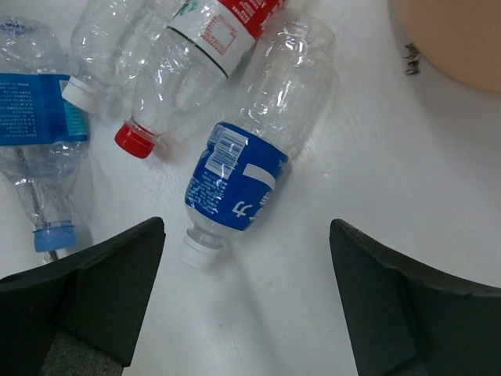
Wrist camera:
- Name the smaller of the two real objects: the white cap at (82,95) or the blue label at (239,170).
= white cap
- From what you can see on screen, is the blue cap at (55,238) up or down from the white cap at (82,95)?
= down
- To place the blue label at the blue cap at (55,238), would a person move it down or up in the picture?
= down
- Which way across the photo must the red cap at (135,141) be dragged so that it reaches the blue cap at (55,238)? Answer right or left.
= left
